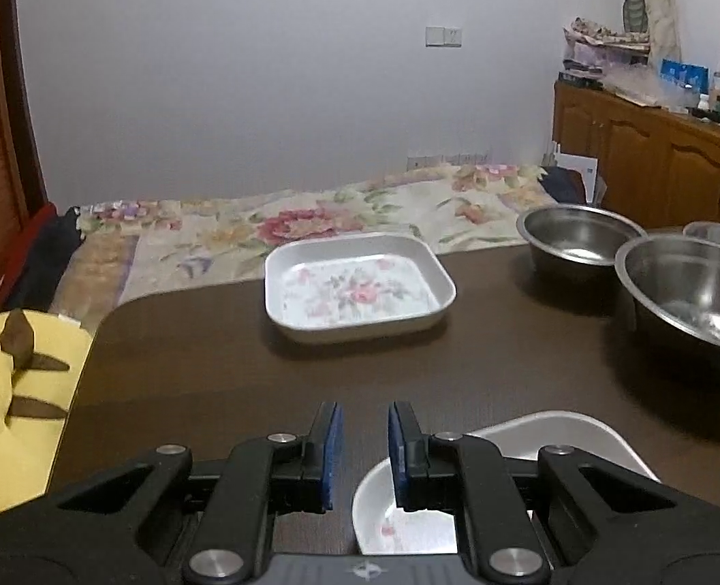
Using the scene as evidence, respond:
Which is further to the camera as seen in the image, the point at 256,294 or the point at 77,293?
the point at 77,293

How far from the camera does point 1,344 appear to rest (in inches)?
17.56

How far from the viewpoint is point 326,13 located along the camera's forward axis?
6.249 feet

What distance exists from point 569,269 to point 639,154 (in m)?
1.71

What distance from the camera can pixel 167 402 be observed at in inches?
12.82

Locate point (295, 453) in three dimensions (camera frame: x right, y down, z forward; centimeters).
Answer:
(-1.4, 3.4, 10.4)

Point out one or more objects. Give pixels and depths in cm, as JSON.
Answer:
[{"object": "dark brown wooden worktop", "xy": [203, 363], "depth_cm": 36.2}]

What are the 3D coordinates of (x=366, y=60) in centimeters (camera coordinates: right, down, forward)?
(2.3, -100.6, 203.9)

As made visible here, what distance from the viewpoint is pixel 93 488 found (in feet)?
0.25

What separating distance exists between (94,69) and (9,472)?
199.8cm

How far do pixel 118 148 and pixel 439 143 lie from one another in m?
1.46

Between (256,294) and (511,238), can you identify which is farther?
(511,238)

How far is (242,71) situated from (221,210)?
0.90 meters

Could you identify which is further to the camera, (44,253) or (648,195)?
(648,195)

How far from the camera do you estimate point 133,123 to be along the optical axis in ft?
6.40

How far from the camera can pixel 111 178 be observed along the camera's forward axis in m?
2.04

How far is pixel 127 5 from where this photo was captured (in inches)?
66.80

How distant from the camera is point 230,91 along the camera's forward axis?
6.522 ft
